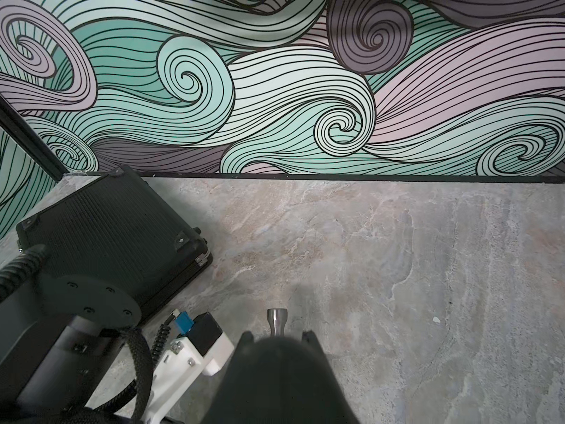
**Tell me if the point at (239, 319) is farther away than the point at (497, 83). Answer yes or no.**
No

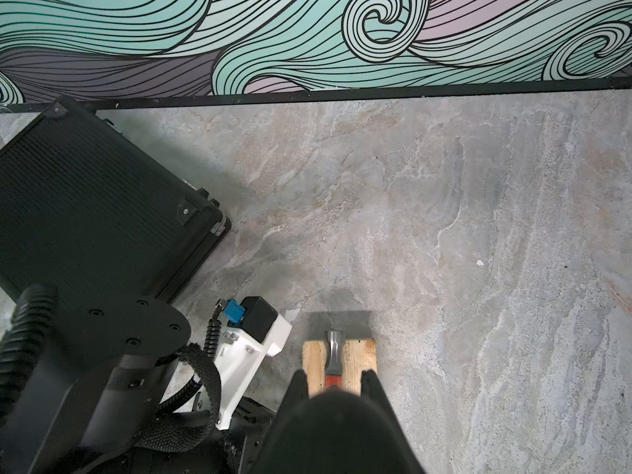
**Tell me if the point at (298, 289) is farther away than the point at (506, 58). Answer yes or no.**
No

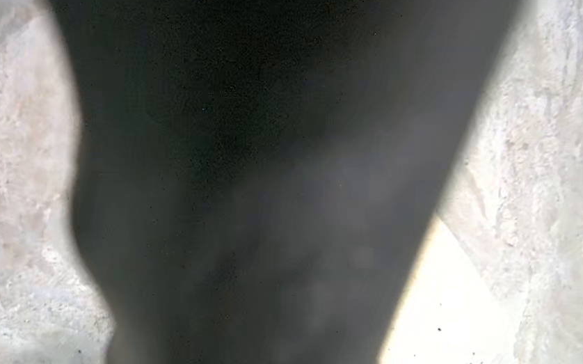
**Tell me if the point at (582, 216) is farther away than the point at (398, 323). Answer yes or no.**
Yes

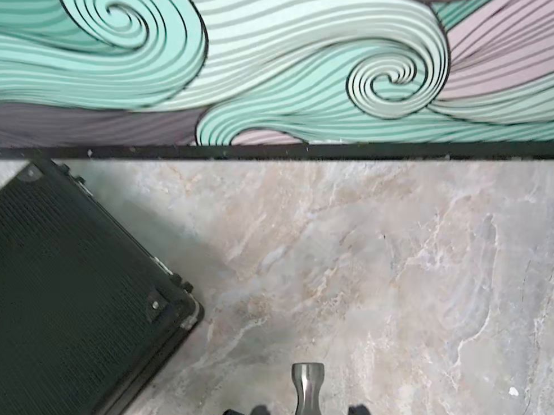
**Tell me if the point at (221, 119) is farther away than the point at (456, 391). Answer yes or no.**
Yes

